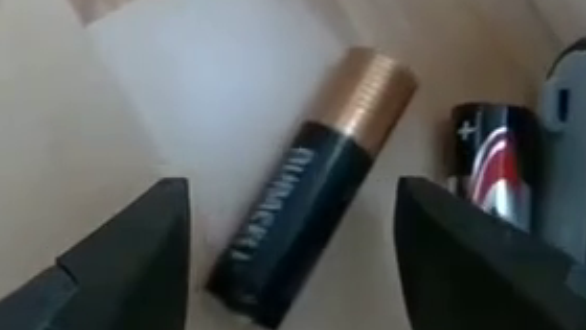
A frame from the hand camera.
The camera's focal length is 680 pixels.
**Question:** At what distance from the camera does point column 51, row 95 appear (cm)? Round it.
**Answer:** 11 cm

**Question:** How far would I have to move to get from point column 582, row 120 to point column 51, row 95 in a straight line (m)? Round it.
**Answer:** 0.09 m

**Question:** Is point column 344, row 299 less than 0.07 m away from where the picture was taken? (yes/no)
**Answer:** No

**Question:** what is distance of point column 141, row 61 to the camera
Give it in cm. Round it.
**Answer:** 12 cm

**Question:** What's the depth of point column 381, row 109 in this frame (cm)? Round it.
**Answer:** 12 cm

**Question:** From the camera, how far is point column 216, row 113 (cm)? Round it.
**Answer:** 12 cm

